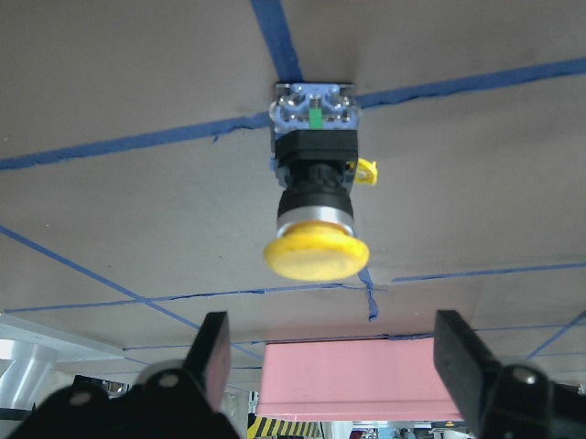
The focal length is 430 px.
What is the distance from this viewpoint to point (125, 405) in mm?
101

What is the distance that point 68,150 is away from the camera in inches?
8.60

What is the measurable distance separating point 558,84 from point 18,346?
66.6cm

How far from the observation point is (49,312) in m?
0.50

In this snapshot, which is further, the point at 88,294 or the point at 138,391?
the point at 88,294

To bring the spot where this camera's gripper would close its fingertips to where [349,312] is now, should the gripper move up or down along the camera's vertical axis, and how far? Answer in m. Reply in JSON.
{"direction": "down", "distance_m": 0.070}

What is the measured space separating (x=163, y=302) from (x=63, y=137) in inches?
11.14

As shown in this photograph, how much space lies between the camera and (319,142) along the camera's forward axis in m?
0.16

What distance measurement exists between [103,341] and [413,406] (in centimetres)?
45.6

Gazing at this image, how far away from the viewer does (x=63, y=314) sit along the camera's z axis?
50.2 centimetres

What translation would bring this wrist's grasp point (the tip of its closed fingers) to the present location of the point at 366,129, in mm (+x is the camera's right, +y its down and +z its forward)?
(20, -81, 44)

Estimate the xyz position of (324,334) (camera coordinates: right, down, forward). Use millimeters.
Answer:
(34, 163, 599)

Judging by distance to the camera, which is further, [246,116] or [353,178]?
[246,116]

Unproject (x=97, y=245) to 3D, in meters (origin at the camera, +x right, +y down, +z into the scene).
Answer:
(-0.155, 0.021, 0.326)

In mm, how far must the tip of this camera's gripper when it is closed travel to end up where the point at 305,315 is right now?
356

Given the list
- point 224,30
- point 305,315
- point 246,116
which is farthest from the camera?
point 305,315

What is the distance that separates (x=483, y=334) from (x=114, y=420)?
59.3 centimetres

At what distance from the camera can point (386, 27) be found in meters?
0.15

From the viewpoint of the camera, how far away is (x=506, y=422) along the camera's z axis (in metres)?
0.08

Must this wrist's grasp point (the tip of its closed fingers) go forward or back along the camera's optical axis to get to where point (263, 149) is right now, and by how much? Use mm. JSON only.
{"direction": "forward", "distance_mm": 59}

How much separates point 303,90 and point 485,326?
1.591ft

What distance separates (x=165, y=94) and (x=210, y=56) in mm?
31

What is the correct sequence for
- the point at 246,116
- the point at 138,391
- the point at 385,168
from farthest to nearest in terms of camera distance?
the point at 385,168 > the point at 246,116 > the point at 138,391

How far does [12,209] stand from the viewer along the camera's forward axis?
276 mm

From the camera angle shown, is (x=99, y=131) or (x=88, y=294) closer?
(x=99, y=131)

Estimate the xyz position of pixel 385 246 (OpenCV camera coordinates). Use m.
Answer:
(0.065, 0.022, 0.326)

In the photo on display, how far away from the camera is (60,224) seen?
0.29 m
